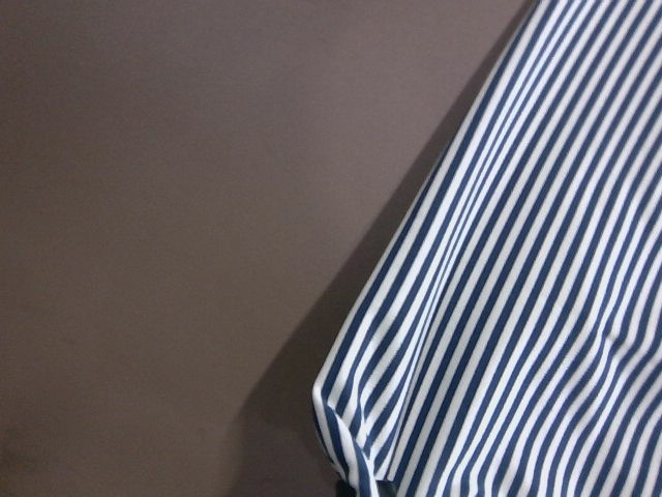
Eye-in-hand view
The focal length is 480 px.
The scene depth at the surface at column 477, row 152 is 0.193 m.
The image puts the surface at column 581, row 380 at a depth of 0.192 m.
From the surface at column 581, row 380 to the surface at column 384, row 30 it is 0.163 m.
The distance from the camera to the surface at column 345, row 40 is 0.198 m.
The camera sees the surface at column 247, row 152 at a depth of 0.194 m.
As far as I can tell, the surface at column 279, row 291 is 0.189 m from the camera.
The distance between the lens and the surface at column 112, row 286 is 0.189 m.
